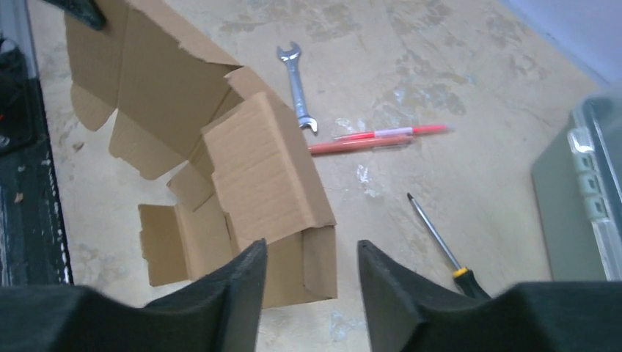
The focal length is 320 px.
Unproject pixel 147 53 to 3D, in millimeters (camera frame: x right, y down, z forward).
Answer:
(-134, -100, 248)

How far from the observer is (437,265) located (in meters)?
0.34

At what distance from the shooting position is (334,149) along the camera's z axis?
0.40 metres

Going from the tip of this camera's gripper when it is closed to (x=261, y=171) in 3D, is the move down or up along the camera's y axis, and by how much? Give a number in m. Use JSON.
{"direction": "up", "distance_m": 0.031}

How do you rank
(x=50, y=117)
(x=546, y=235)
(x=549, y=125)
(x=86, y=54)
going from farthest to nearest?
(x=50, y=117) → (x=549, y=125) → (x=546, y=235) → (x=86, y=54)

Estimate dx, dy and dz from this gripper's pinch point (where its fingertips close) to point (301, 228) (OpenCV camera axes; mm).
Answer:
(-6, 1, 29)

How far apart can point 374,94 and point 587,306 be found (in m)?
0.43

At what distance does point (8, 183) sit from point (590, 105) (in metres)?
0.66

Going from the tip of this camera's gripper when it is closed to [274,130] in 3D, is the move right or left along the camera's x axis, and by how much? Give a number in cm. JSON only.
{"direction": "left", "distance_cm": 2.3}

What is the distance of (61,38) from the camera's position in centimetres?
52.9

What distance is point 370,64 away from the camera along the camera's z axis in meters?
0.46

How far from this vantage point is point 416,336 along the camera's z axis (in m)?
0.06

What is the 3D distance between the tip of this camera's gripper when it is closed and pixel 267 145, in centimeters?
6.8

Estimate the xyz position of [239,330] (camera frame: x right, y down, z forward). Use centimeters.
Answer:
(-2.2, 4.2, 8.9)

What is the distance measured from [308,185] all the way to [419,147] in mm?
259

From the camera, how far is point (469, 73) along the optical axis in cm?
44.7

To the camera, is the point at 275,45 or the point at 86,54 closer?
the point at 86,54

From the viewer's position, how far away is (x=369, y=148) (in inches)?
16.00

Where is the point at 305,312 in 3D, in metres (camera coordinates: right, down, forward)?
(-0.012, 0.138, 0.331)

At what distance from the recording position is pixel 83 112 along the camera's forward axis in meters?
0.34

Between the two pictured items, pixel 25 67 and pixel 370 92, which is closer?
pixel 370 92

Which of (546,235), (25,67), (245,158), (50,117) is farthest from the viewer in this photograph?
(25,67)

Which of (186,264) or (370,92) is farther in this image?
(370,92)

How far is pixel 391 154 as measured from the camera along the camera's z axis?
0.40 meters

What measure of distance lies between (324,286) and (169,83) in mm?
207

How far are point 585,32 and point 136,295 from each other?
0.68m
